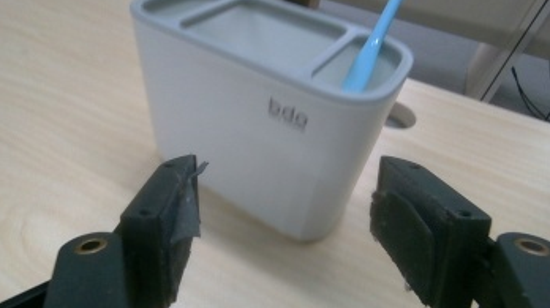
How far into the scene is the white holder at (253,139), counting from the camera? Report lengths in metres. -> 0.186 m from the camera.
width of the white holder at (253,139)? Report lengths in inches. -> Somewhere near 5.5 in.
